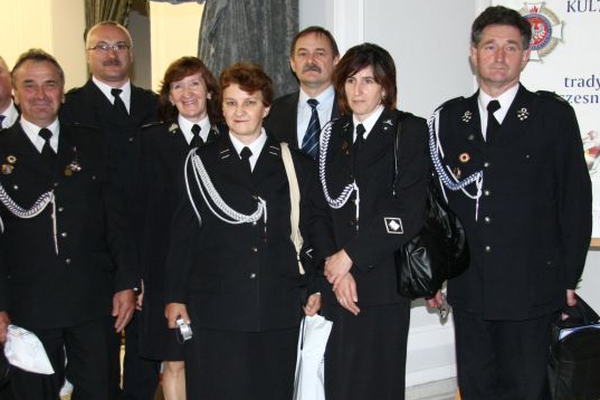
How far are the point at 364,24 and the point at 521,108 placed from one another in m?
1.37

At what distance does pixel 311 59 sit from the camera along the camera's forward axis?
3111mm

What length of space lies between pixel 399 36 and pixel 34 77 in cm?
194

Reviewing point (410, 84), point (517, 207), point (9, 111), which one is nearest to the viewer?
point (517, 207)

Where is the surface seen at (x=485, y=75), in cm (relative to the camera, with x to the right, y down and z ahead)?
(67, -45, 262)

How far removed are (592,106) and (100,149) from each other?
214 cm

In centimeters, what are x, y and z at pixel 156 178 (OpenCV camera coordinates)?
(-58, -9, 296)

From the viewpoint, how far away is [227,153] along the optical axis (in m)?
2.65

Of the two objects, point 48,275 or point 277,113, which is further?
point 277,113

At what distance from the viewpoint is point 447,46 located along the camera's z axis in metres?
4.07

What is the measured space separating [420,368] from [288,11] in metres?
2.10

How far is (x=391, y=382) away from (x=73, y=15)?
6853 millimetres

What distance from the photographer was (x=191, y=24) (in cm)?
503

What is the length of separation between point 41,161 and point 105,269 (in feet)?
1.57

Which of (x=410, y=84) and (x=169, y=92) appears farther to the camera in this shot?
(x=410, y=84)

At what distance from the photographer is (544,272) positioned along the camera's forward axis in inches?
101

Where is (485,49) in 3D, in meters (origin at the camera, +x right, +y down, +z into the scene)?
(0.68, -0.55, 2.63)

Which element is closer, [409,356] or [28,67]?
[28,67]

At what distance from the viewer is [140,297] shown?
3.05 m

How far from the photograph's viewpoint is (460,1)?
4.08 meters

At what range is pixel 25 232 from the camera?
8.89 ft

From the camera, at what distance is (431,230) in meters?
2.50

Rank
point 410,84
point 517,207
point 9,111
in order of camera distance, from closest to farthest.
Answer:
point 517,207 → point 9,111 → point 410,84
